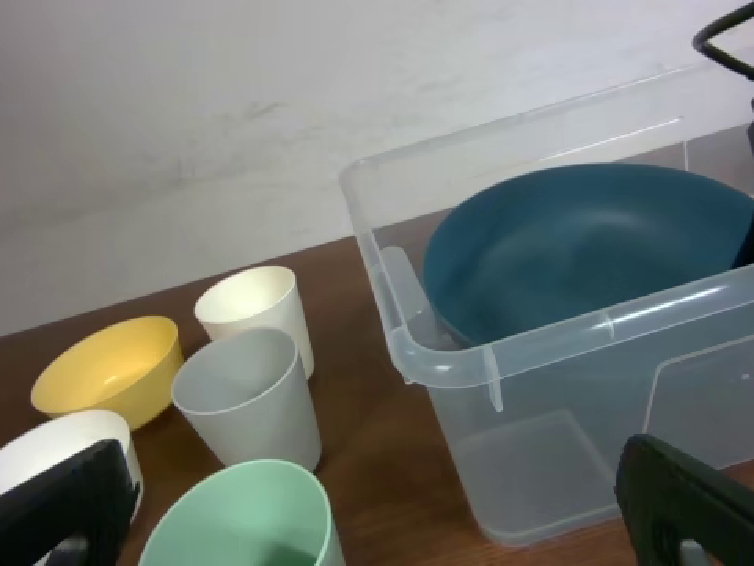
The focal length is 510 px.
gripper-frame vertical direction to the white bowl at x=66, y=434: Down.
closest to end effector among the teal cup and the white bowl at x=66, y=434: The teal cup.
